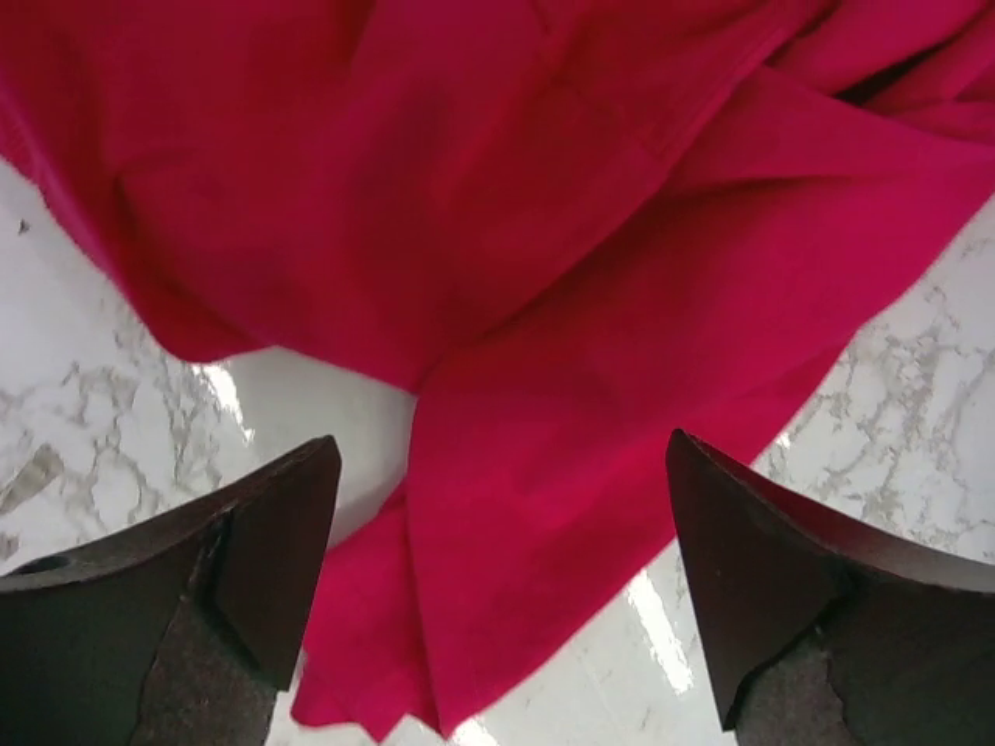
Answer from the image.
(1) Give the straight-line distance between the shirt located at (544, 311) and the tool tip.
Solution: Approximately 2.1 in.
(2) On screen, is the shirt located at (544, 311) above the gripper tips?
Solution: Yes.
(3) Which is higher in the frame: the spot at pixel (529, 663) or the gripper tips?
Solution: The gripper tips.
